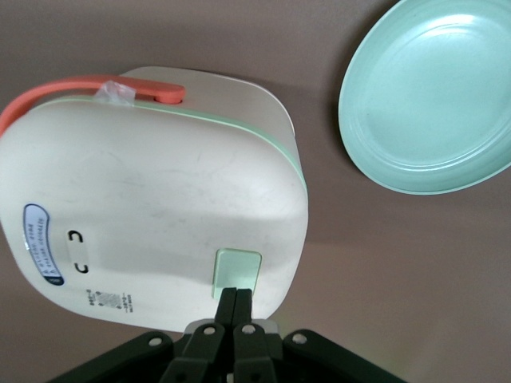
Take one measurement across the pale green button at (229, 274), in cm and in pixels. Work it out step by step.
Actual span ≈ 2.6 cm
Opposite edges: (214, 273), (257, 277)
Span in the image = √((257 - 214)² + (277 - 273)²) = 43 px
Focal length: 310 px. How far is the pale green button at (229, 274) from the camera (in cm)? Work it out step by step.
Depth = focal length × actual span / span in the image = 310 × 2.6 / 43 = 18.7 cm
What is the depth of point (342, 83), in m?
0.273
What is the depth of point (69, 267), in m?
0.186
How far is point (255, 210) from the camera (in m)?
0.162
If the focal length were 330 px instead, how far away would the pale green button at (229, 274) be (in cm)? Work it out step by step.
Depth = focal length × actual span / span in the image = 330 × 2.6 / 43 = 20.0 cm
